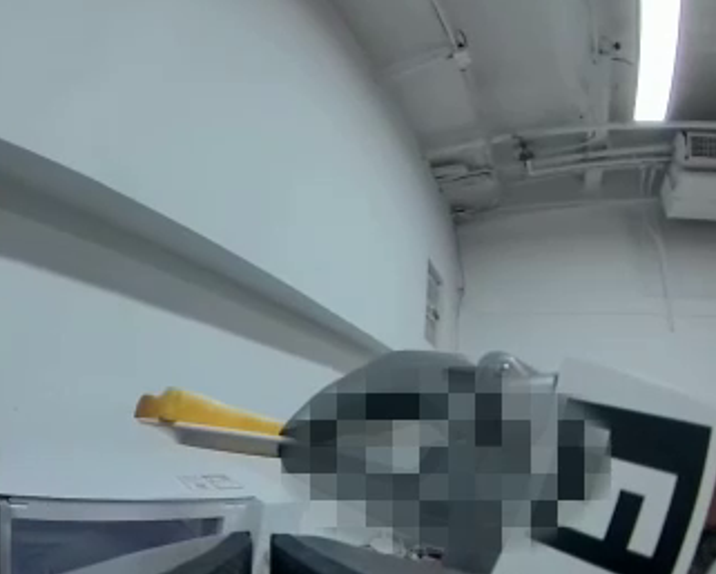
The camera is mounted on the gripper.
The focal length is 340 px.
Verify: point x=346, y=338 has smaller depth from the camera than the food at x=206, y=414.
no
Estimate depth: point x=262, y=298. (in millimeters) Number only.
1157
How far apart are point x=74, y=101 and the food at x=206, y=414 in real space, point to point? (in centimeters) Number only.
73.1
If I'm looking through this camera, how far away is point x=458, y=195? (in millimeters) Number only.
3295
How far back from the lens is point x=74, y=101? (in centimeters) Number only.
50.1
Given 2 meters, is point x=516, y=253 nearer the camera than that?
no
